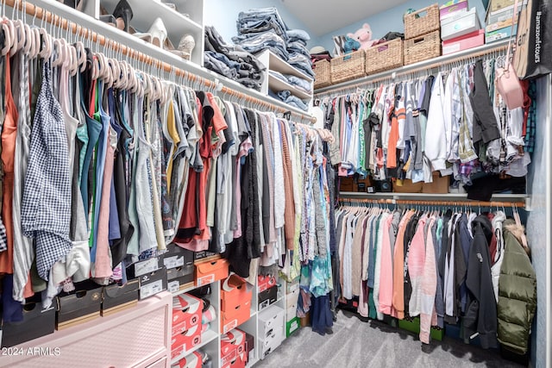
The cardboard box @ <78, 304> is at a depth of 117 centimetres.
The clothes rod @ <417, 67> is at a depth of 225 centimetres.
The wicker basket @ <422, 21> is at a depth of 217 centimetres.
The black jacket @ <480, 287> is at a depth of 183 centimetres.
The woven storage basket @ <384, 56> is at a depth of 233 centimetres.
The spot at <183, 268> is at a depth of 152 centimetres.
